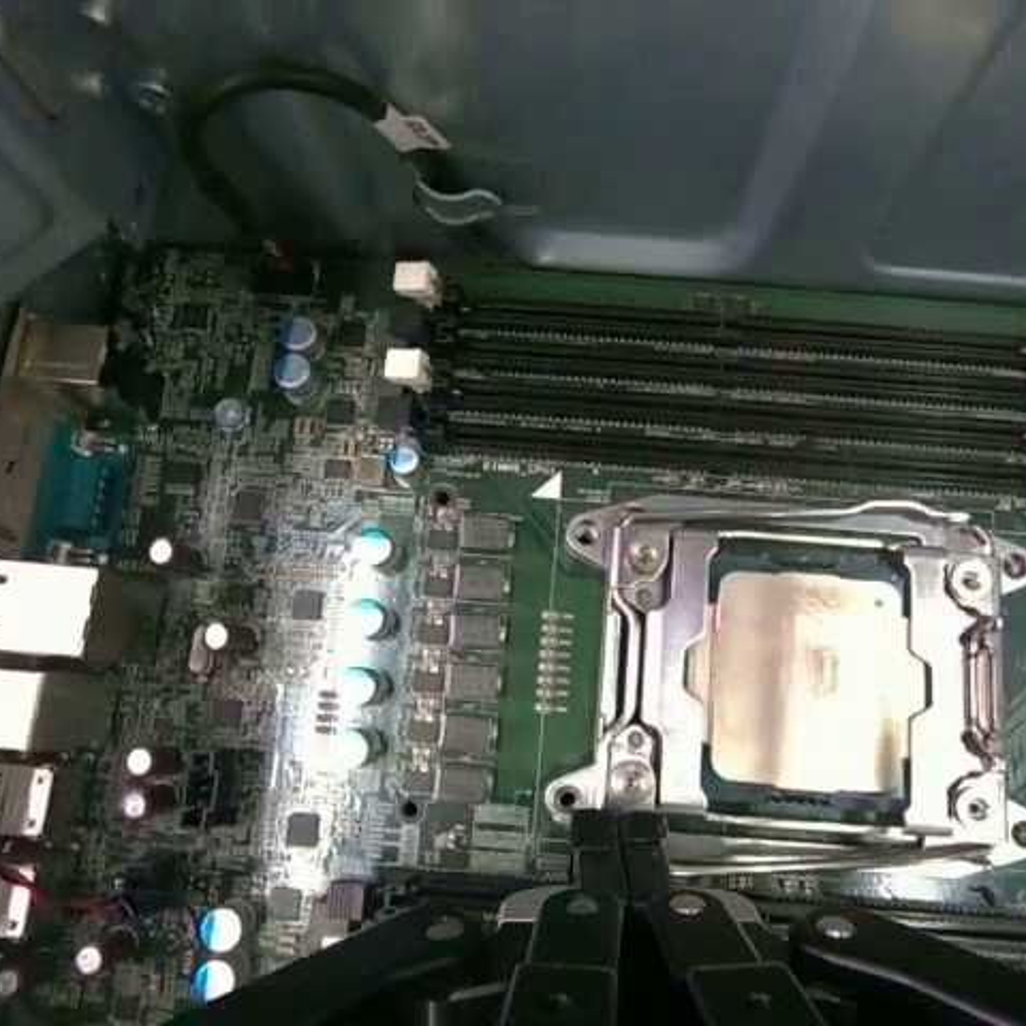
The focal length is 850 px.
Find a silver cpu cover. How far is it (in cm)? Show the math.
Location: (826, 672)
Opposite edges: (602, 678), (1002, 688)
Size in the image = sqrt((1002 - 602)^2 + (688 - 678)^2) = 400 px
Real size ≈ 8.3 cm
Distance = focal length * real size / size in the image = 850 * 8.3 / 400 = 17.6 cm
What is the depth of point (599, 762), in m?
0.17
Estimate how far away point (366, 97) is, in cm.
15.0
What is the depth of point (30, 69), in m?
0.12
